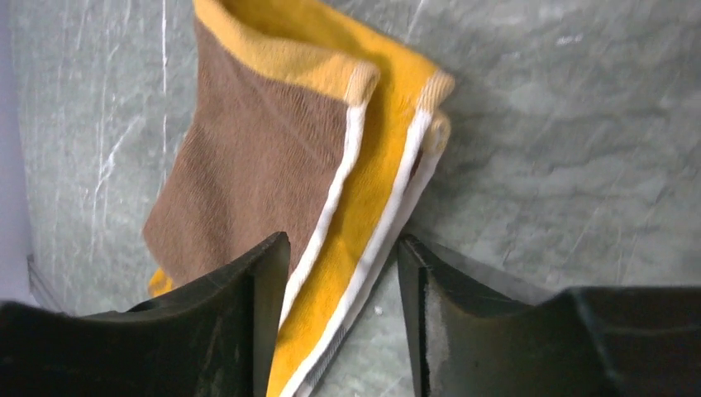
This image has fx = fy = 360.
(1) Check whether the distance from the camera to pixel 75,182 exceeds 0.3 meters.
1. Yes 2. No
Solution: 1
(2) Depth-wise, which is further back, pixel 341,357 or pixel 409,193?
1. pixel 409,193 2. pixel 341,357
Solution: 2
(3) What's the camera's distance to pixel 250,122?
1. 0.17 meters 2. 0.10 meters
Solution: 1
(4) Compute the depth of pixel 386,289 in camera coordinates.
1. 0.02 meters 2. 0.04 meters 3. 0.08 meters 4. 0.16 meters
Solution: 4
